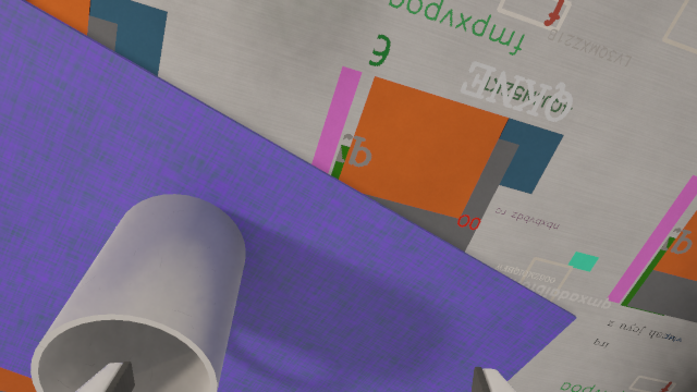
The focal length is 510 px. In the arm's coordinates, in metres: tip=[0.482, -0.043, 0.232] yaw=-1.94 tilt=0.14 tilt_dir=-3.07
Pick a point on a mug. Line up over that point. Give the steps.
Mug: pixel (156, 284)
Going straight down, the gripper lands at: (311, 121)
Error right in the picture: about -0.070 m
Error up in the picture: about -0.046 m
Picture right, in the arm's axes = (cos(yaw), sin(yaw)) = (cos(-1.94), sin(-1.94)) = (-0.361, -0.933)
Picture up, in the arm's axes = (-sin(yaw), cos(yaw)) = (0.933, -0.361)
Move = error right * picture right + error up * picture up = -0.070 * (-0.361, -0.933) + (-0.046) * (0.933, -0.361) = (-0.018, 0.082) m
Target = tip + move = (0.482, -0.043) + (-0.018, 0.082) = (0.464, 0.039) m
Length of the move = sqrt((-0.018)^2 + 0.082^2) = 0.084 m
Already lined up (within 0.02 m)? 0.084 >= 0.02, so no
